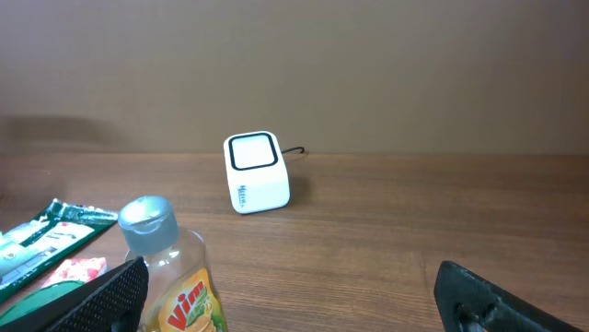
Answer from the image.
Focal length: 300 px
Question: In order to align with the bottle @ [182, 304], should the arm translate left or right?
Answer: Left.

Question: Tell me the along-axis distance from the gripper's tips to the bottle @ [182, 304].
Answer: 2.5 in.

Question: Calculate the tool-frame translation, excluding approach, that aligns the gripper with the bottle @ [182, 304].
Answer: Left: 2.8 in; down: 3.5 in.

